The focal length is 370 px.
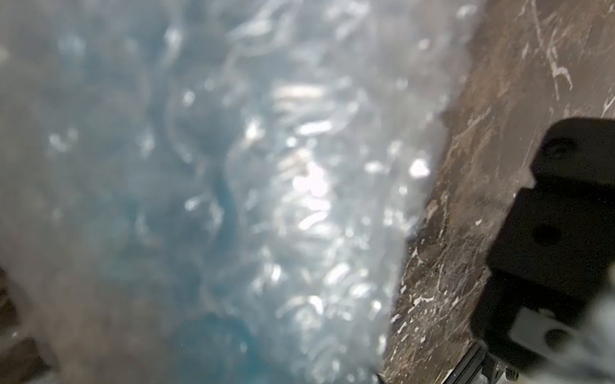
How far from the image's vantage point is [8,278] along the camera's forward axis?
7.1 centimetres

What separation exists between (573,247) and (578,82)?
281 millimetres

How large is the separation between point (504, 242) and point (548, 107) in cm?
22.7

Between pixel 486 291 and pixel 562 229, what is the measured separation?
26 mm

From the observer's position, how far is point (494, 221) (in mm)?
305

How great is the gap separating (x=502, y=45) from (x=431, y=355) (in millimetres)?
204

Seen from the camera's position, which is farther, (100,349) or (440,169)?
(440,169)

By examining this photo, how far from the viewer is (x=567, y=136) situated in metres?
0.13

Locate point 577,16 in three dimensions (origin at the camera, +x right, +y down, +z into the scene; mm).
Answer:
(180, -116, 290)

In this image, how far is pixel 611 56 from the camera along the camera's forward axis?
0.39 m

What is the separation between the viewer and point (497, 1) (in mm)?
199

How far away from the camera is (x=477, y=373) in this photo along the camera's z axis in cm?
40.6

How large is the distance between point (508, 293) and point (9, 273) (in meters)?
0.13

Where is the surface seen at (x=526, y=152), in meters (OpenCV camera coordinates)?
(0.154, -0.030, 0.307)

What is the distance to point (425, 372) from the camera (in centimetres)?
30.7

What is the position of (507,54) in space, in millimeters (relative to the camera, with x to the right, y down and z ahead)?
(108, -73, 228)

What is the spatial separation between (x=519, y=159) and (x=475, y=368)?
0.663 feet

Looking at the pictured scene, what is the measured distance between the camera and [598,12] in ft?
1.05

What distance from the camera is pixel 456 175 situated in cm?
23.2
